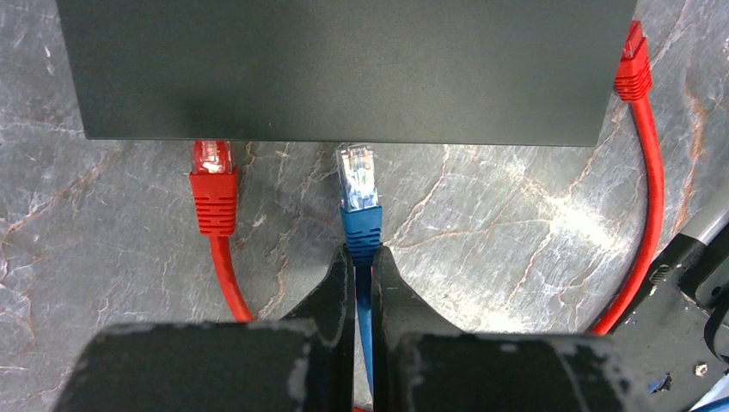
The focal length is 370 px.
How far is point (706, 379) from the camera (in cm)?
24.3
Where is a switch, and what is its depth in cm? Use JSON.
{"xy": [344, 69], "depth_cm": 10.2}
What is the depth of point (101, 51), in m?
0.09
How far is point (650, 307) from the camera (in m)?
0.21
